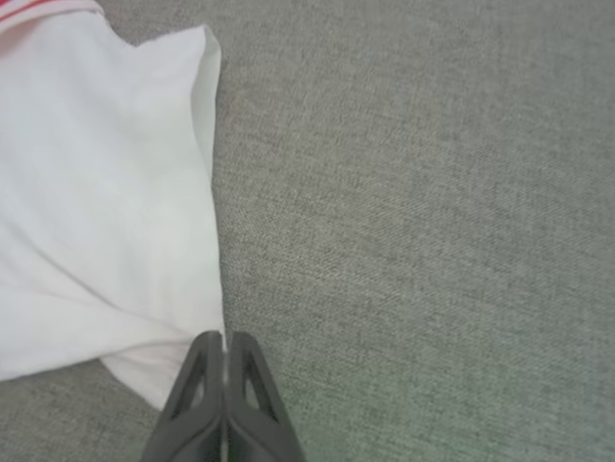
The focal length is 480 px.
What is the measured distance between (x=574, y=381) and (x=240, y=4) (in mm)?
154

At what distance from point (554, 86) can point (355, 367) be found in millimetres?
124

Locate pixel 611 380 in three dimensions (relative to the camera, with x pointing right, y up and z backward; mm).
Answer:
(70, -35, -123)

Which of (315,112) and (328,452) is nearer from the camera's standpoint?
(328,452)

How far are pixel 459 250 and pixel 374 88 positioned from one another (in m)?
0.060

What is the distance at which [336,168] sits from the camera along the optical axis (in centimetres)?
14.2

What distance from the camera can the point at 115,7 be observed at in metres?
0.164

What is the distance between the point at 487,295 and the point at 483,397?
2.6 cm

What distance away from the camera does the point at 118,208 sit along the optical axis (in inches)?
4.64

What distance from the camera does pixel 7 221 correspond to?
4.36 inches

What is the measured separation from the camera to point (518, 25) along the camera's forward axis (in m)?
0.195

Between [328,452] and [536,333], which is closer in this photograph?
[328,452]

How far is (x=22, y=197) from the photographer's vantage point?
0.114 meters

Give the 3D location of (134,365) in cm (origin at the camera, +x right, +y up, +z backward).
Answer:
(-3.9, -3.0, -10.3)

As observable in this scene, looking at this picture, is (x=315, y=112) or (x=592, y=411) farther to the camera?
(x=315, y=112)

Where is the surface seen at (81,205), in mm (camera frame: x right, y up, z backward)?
(-57, 7, -116)

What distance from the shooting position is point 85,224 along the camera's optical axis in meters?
0.114

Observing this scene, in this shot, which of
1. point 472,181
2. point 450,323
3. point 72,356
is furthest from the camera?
point 472,181

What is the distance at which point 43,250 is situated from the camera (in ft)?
0.358

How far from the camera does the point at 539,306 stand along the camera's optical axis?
13.0 cm

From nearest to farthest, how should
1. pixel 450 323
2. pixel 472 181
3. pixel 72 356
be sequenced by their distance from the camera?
pixel 72 356 < pixel 450 323 < pixel 472 181

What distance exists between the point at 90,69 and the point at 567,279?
0.142 m

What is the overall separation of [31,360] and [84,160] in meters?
0.054
